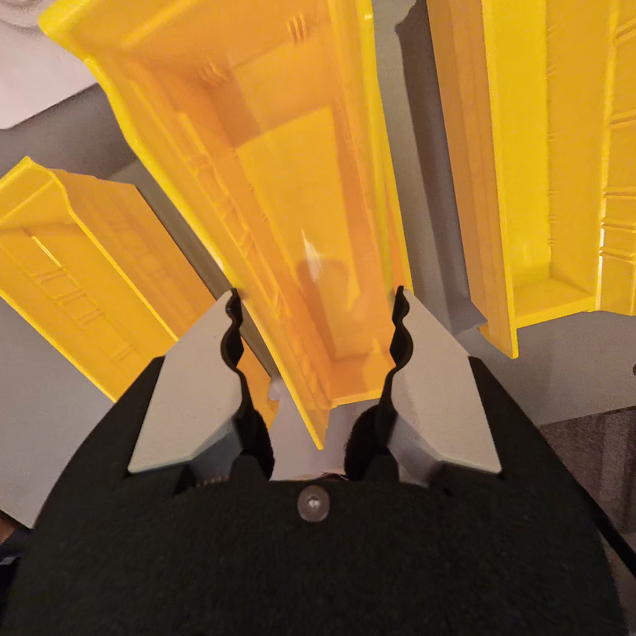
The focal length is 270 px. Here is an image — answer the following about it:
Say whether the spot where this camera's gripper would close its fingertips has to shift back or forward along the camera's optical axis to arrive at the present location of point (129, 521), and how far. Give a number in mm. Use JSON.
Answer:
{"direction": "back", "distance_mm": 102}

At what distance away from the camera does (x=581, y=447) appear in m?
1.232

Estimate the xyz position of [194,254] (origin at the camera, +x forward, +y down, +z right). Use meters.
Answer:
(0.293, -0.070, -0.135)

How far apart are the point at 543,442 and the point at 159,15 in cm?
19.3

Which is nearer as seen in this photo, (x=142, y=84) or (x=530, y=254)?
(x=142, y=84)

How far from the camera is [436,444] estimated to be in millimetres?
64

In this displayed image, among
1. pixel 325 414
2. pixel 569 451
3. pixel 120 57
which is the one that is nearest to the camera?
pixel 120 57

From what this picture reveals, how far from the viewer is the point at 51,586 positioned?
4.3 centimetres

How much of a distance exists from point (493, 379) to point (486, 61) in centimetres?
16.3

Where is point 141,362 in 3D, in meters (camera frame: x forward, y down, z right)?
(0.289, 0.048, -0.191)

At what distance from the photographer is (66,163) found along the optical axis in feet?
0.853

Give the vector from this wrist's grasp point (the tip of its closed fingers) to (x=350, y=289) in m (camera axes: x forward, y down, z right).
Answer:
(0.104, -0.013, 0.031)

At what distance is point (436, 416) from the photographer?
0.231ft

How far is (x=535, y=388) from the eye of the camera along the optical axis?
344 millimetres

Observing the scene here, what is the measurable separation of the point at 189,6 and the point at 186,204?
0.074m

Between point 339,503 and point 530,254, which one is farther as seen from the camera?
point 530,254

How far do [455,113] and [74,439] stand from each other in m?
0.666

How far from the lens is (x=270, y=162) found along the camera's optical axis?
0.673ft

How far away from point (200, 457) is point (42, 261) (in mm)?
296

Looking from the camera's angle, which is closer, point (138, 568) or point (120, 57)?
point (138, 568)

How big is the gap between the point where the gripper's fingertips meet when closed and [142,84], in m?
0.123

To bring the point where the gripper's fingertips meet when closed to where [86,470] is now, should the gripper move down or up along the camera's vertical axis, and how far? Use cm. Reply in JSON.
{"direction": "down", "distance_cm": 4.8}

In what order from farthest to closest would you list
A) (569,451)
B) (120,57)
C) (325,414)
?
1. (569,451)
2. (325,414)
3. (120,57)

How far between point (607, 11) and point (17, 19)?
41.6 centimetres

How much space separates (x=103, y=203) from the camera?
212 millimetres

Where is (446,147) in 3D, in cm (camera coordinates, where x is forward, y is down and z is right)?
(23.7, -15.2, 11.4)

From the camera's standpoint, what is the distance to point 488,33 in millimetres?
131
